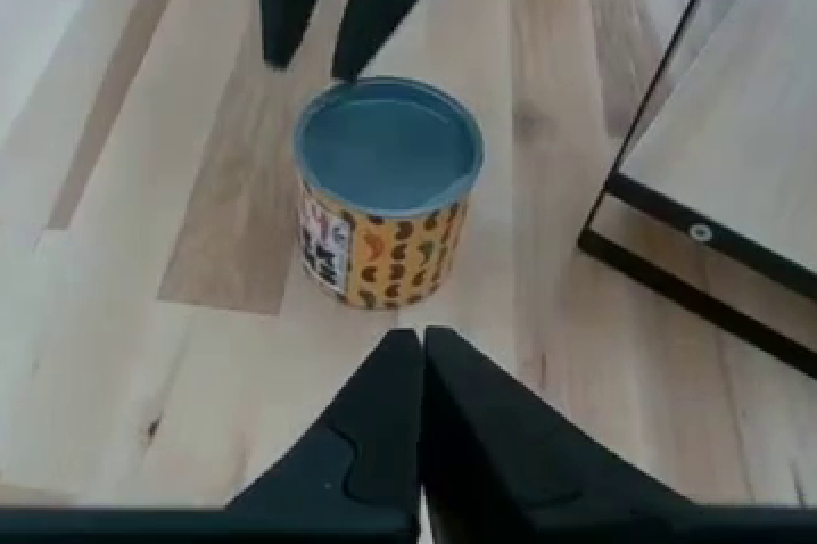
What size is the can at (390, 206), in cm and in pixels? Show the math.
Physical size ≈ 8.4 cm
Edges: (390, 78), (390, 306)
Size in the image = 306 - 78 = 228 px
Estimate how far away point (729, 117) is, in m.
0.296
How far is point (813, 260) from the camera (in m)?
0.253
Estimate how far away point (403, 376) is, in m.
0.085
